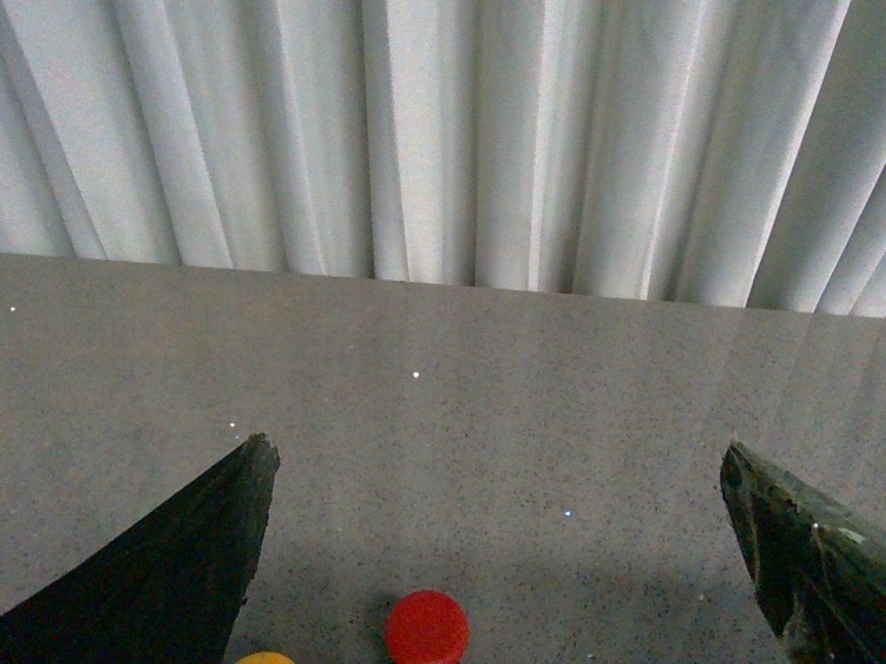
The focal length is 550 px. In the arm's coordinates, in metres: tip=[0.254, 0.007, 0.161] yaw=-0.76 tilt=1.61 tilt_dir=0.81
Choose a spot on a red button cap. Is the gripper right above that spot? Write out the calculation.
Red button cap: at (427, 627)
Going straight down, the gripper lands: below the picture
Error right in the picture ≈ -0.011 m
Error up in the picture ≈ 0.080 m
Picture right, in the arm's axes = (cos(yaw), sin(yaw)) = (cos(-0.76), sin(-0.76)) = (0.725, -0.689)
Picture up, in the arm's axes = (-sin(yaw), cos(yaw)) = (0.689, 0.725)
Move = error right × picture right + error up × picture up = -0.011 × (0.725, -0.689) + 0.080 × (0.689, 0.725) = (0.047, 0.066) m
New position = tip + move = (0.254, 0.007) + (0.047, 0.066) = (0.301, 0.073) m
Distance to move = √(0.047² + 0.066²) = 0.081 m
Lined up (within 0.02 m)? 0.081 ≥ 0.02, so no
